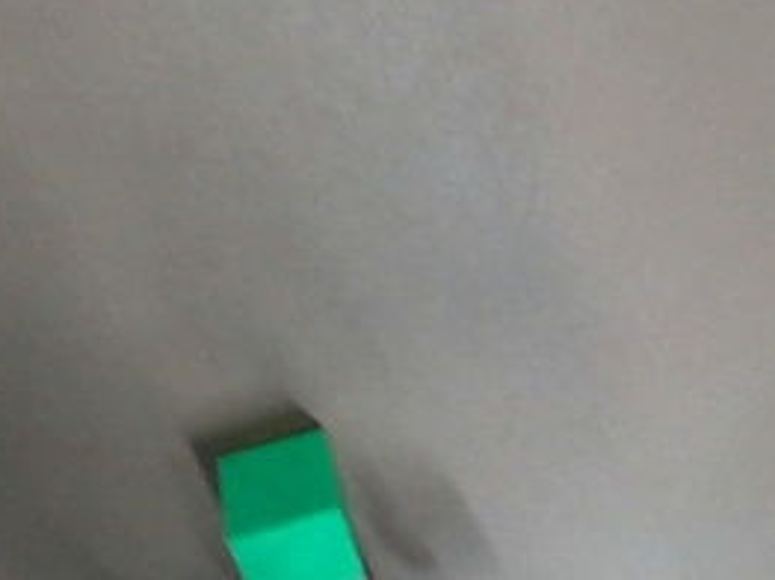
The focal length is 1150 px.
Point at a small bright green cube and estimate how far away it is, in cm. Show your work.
Position in the image: (279, 492)
Edges: (226, 538), (343, 504)
Size in pixels = sqrt((343 - 226)^2 + (538 - 504)^2) = 122 px
Real size: about 3.5 cm
Depth = focal length * real size / size in pixels = 1150 * 3.5 / 122 = 33.0 cm
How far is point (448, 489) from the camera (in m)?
0.387
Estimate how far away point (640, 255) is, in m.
0.348
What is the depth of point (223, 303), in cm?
32.2
